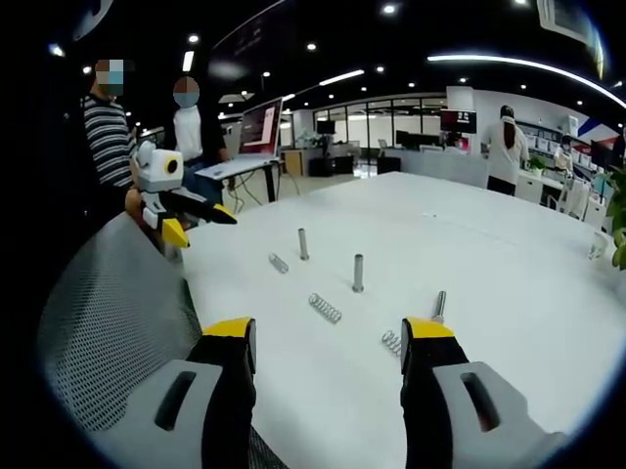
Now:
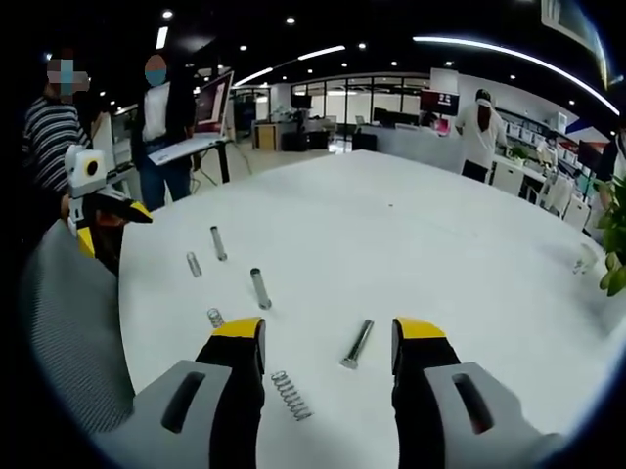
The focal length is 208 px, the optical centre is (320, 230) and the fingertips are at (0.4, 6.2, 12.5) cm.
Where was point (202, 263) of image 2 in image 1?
[288, 261]
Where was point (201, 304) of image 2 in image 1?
[297, 293]
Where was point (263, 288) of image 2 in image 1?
[361, 273]
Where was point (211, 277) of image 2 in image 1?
[298, 273]
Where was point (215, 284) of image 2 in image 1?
[304, 278]
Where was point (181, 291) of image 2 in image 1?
[269, 285]
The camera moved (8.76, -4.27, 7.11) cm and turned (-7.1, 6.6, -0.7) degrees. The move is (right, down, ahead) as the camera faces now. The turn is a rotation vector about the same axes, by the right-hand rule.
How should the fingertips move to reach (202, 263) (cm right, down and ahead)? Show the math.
Same point in image 1: (288, 261)
Lens distortion: too large to triangulate
Depth ~ 30.4 cm
Right of the camera ~ -19.7 cm
Down from the camera ~ 5.5 cm
Offset = (right, down, depth) - fingertips = (-19.7, 5.5, 30.4) - (0.4, 6.2, 12.5) = (-20.1, -0.7, 17.9) cm
Between the fingers? no
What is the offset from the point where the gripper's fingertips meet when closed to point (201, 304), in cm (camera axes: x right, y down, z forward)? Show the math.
Same point in image 1: (297, 293)
Lens distortion: too large to triangulate
Depth ~ 23.2 cm
Right of the camera ~ -15.9 cm
Down from the camera ~ 9.9 cm
Offset = (right, down, depth) - fingertips = (-15.9, 9.9, 23.2) - (0.4, 6.2, 12.5) = (-16.3, 3.7, 10.7) cm
Between the fingers? no
